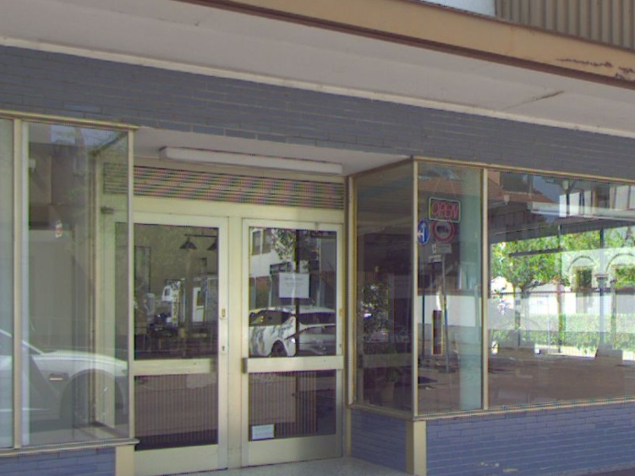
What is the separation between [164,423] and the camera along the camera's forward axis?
8.57 meters

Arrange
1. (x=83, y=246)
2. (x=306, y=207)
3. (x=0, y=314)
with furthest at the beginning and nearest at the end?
(x=306, y=207)
(x=83, y=246)
(x=0, y=314)

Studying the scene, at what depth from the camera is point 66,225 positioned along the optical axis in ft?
23.9

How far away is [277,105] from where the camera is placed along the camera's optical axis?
6.36 meters

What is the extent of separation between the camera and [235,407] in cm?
724

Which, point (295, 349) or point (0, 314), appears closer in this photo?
point (0, 314)

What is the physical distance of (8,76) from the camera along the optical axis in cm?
546

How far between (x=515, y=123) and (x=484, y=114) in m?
0.41

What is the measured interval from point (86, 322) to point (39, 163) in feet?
14.4

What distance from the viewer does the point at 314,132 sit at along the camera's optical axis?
653 centimetres

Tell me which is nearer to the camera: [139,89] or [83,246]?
[139,89]

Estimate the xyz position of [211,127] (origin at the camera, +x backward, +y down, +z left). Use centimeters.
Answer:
(-613, -76, 76)

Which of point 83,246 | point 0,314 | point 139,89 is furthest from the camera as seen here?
point 83,246

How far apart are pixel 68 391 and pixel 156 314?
2.48 m

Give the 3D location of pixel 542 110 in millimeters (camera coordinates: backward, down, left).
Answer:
(-7521, -1102, -2032)

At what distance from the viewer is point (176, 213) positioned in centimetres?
708

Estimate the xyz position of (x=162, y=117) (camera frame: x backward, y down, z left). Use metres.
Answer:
(-5.96, -0.80, 1.08)

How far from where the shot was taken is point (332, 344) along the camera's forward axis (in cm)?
771

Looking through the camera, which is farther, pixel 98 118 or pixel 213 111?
pixel 213 111

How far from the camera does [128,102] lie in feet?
19.2

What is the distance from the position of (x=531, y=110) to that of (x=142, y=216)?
3558 mm

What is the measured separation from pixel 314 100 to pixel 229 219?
140 centimetres

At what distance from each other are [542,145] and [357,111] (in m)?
2.01
